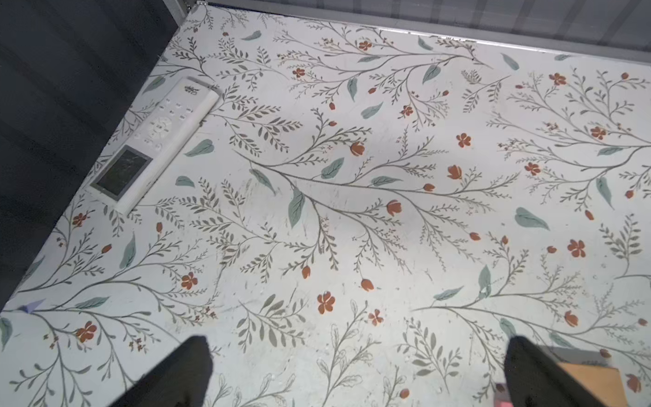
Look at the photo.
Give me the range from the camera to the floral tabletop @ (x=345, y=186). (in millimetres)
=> 320 mm
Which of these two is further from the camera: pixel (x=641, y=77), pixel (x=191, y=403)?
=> pixel (x=641, y=77)
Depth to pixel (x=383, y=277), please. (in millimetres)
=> 285 mm
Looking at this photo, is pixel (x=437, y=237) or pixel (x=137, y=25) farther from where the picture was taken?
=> pixel (x=137, y=25)
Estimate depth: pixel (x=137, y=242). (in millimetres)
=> 326 mm
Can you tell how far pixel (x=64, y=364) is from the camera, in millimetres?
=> 295 mm
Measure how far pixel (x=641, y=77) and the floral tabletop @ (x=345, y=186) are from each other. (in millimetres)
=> 374 mm
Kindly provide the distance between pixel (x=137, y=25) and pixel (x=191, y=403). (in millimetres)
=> 497 mm
